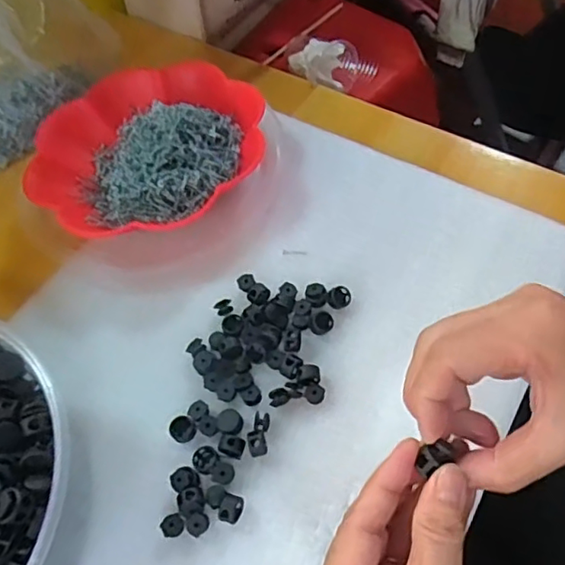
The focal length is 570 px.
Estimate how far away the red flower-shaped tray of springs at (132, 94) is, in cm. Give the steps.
Edge pixels: (23, 174), (266, 145)
Real span: about 22.6 cm
Span in the image = sqrt((266 - 23)^2 + (174 - 145)^2) = 245 px
Distance = focal length * real span / span in the image = 570 * 22.6 / 245 = 52.6 cm
